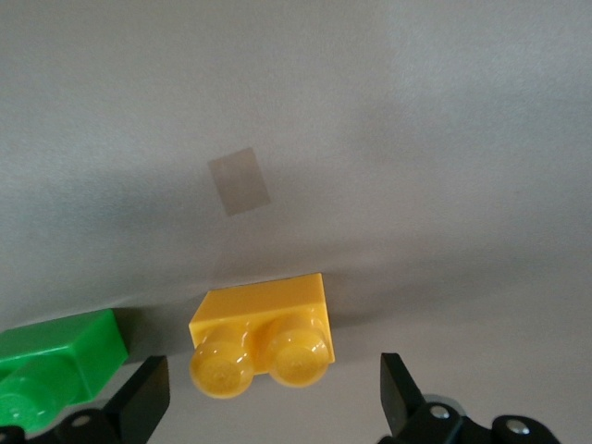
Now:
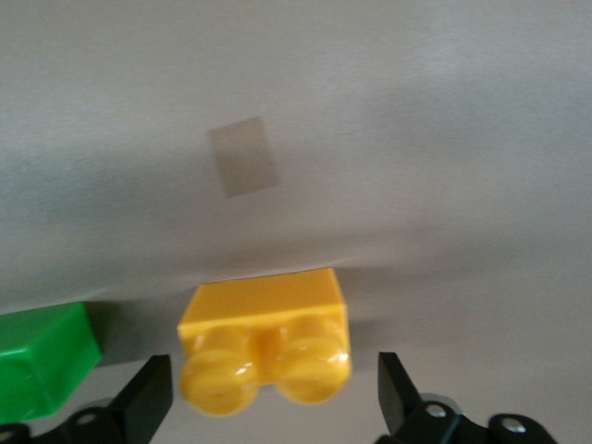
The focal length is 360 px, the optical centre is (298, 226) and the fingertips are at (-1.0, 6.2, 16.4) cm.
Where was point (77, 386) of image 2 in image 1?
[108, 380]
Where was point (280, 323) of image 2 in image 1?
[272, 319]
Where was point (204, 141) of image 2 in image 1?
[206, 170]
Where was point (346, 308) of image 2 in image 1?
[327, 306]
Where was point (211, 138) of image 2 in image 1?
[211, 167]
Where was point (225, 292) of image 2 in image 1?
[228, 296]
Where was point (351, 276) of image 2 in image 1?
[338, 279]
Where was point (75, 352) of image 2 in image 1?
[106, 351]
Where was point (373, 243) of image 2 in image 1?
[355, 250]
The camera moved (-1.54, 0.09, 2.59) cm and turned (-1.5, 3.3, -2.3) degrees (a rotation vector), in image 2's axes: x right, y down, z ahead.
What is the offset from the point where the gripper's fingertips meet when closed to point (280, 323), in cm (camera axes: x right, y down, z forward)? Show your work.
Same point in image 1: (272, 319)
Lens distortion: small
Without the rotation = (272, 319) rotated by (1.5, -3.3, 2.3) degrees = (248, 308)
Shift in x = 248 - 280 = -32 px
Pixels from centre = 248 - 298 = -50 px
Depth = (focal length · move right - pixels from centre · move ahead) / shift = (360 · (-1.54) - (-50) · 2.59) / (-32) = (-554.4 - (-129.5)) / (-32) = -424.9 / (-32) = 13.3 cm
Right of the camera = (x - centre x) · depth / focal length = (280 - 298) · 13.3 / 360 = -0.7 cm
Down from the camera = (y - centre y) · depth / focal length = (323 - 226) · 13.3 / 360 = 3.6 cm
From the fingertips = (right, down, depth) - fingertips = (-0.7, 3.6, 13.3) - (-1.0, 6.2, 16.4) = (0.3, -2.6, -3.1) cm
Would the fingertips close on that exact spot? no
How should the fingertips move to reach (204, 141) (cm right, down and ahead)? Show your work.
Same point in image 1: (206, 170)
Lens distortion: small
Without the rotation = (206, 170) rotated by (1.5, -3.3, 2.3) degrees = (186, 155)
Shift in x = 186 - 204 = -18 px
Pixels from centre = 186 - 298 = -112 px
Depth = (focal length · move right - pixels from centre · move ahead) / shift = (360 · (-1.54) - (-112) · 2.59) / (-18) = (-554.4 - (-290.08)) / (-18) = -264.32 / (-18) = 14.7 cm
Right of the camera = (x - centre x) · depth / focal length = (204 - 298) · 14.7 / 360 = -3.8 cm
Down from the camera = (y - centre y) · depth / focal length = (141 - 226) · 14.7 / 360 = -3.5 cm
From the fingertips = (right, down, depth) - fingertips = (-3.8, -3.5, 14.7) - (-1.0, 6.2, 16.4) = (-2.8, -9.7, -1.7) cm
Would the fingertips close on that exact spot? no
